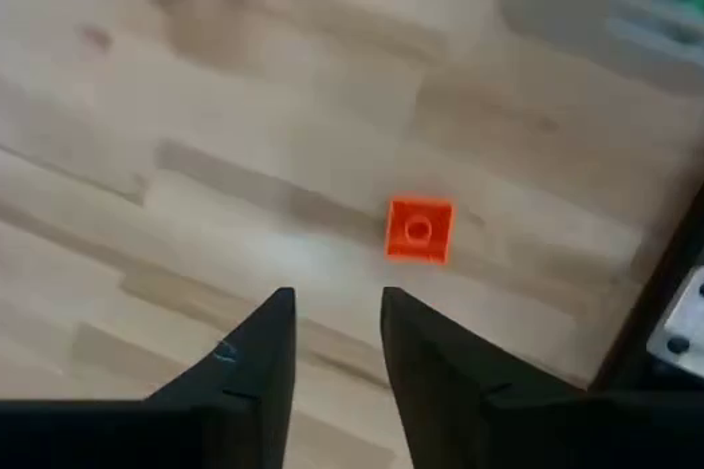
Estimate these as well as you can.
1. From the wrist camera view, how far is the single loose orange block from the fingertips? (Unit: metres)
Distance is 0.122 m.
